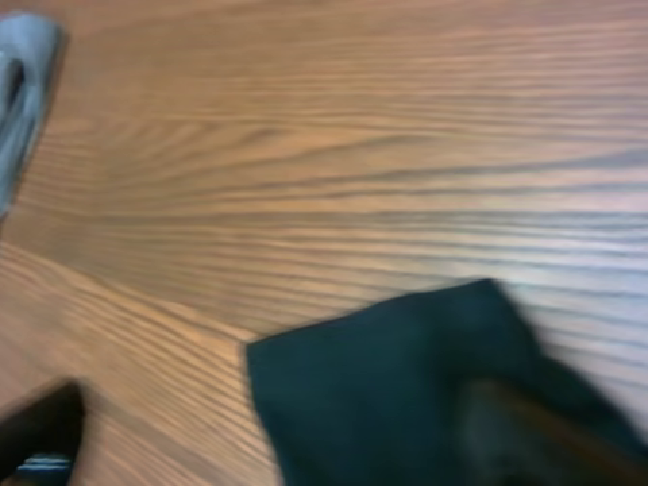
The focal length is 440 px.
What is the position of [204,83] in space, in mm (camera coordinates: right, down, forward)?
(-84, -112, 299)

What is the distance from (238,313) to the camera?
24.4 centimetres

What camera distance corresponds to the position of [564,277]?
0.606 feet

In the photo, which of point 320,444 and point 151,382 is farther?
point 151,382

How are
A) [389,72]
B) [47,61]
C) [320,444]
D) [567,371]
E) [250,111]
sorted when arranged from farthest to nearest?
[47,61] > [250,111] > [389,72] > [320,444] > [567,371]

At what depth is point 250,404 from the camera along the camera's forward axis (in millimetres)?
228

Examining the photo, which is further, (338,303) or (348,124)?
(348,124)

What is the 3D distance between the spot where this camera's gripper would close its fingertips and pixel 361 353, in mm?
116

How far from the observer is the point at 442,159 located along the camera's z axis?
0.216 metres

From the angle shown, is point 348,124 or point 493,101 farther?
point 348,124

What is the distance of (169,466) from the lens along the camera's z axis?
0.240m

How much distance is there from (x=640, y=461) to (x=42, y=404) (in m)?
0.188

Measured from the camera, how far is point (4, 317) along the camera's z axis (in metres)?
0.340

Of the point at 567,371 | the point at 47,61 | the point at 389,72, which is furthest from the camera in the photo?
the point at 47,61

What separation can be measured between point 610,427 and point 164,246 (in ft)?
0.801

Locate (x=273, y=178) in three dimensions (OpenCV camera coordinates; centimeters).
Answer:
(-3.0, -3.8, 25.5)

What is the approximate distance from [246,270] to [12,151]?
283 millimetres

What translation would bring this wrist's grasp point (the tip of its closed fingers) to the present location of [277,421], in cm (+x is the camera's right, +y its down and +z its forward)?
(-1.3, 5.5, 12.4)

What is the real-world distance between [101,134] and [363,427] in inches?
11.64

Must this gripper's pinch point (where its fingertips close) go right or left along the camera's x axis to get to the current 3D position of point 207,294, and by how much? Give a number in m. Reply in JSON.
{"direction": "left", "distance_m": 0.059}

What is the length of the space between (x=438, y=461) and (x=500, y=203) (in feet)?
0.367

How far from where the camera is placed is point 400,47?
9.42 inches

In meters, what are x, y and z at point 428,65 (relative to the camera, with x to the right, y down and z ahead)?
(0.053, -0.091, 0.230)

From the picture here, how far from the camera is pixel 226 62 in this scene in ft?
0.964

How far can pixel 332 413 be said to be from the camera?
0.206 meters

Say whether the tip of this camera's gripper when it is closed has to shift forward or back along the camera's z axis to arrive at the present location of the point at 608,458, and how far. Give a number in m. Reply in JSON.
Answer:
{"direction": "back", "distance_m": 0.030}

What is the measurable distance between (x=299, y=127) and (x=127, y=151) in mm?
148
